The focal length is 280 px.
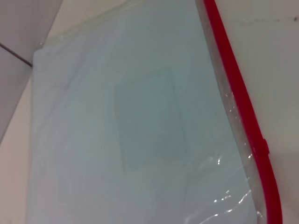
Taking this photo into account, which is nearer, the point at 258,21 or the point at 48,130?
the point at 258,21

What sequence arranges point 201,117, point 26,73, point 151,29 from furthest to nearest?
point 26,73
point 151,29
point 201,117

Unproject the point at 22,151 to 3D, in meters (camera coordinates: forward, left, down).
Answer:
(0.313, 0.134, 0.042)

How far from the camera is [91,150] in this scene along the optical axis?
0.271 m

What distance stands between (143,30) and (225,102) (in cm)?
12.6

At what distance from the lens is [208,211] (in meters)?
0.204

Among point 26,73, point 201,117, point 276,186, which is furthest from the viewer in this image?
point 26,73

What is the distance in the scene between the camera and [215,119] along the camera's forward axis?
0.228 meters

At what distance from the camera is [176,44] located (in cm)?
27.5

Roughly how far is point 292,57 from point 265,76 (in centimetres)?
2.5

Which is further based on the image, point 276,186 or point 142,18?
point 142,18

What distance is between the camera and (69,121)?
0.298 meters

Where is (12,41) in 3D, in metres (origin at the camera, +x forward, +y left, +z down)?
(0.334, 0.155, -0.083)

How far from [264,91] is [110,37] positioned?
0.582ft

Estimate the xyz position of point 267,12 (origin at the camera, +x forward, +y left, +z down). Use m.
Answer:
(0.247, -0.104, -0.087)

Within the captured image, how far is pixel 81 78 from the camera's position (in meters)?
0.315

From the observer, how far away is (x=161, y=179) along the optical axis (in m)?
0.229

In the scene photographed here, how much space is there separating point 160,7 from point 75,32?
114mm

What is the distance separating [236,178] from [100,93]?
0.518 feet

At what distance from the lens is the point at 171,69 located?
26.6cm

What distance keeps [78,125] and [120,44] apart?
0.323ft

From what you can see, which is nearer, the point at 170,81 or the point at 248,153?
the point at 248,153

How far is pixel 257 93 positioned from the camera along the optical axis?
22.3 centimetres
